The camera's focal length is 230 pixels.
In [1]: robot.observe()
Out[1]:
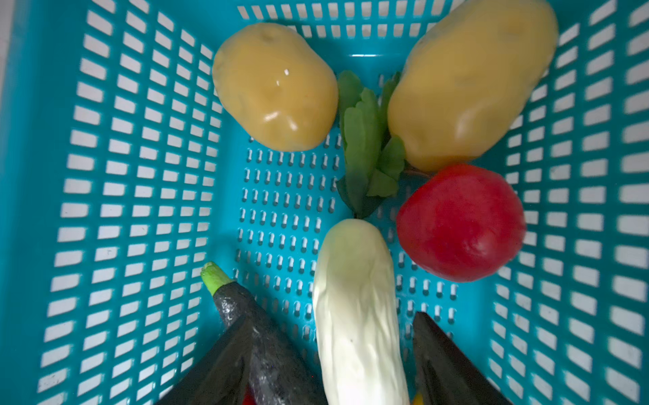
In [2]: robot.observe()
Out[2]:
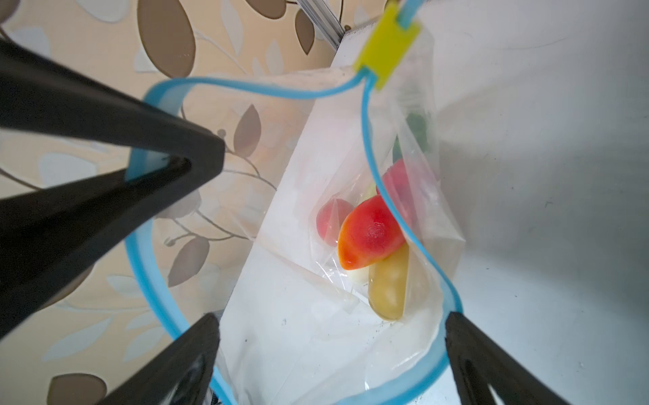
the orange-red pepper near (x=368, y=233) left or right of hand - Right
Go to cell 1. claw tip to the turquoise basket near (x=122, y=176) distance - 131 millimeters
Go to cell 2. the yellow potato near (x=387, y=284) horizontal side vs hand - Right
